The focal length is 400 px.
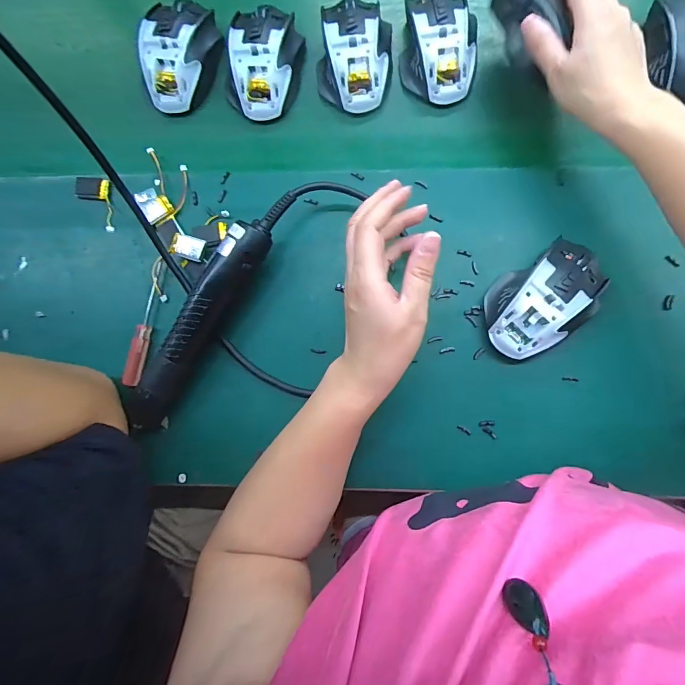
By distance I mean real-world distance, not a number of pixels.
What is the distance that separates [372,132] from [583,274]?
0.796ft

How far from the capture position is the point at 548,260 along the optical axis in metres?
0.33

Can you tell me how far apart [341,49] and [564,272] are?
29.0 centimetres

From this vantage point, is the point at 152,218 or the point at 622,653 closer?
the point at 622,653

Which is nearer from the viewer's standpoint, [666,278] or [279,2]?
[666,278]

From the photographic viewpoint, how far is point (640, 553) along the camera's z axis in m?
0.21

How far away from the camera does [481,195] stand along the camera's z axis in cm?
36.8

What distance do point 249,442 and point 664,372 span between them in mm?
410

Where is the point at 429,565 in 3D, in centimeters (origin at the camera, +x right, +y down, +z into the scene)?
(4.9, 12.4, 22.7)

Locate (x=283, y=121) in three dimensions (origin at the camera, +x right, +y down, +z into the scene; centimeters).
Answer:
(-6.0, -22.6, 40.5)

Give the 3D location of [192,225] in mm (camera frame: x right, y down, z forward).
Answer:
(-144, -114, 390)

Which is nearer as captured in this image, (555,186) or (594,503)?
(594,503)

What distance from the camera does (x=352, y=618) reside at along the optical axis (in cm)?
21.7

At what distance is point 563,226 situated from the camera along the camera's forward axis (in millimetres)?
372

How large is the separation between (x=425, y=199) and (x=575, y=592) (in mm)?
315

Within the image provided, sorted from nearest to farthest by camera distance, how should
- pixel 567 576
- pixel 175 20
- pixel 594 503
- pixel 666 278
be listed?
1. pixel 567 576
2. pixel 594 503
3. pixel 666 278
4. pixel 175 20

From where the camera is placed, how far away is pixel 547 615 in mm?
182

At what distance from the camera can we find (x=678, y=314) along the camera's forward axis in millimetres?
347

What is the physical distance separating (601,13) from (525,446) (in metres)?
0.34

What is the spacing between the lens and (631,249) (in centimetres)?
35.9

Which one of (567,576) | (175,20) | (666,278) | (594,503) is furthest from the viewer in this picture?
(175,20)

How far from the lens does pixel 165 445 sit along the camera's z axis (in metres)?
0.36

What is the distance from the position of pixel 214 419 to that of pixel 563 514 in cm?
30.8
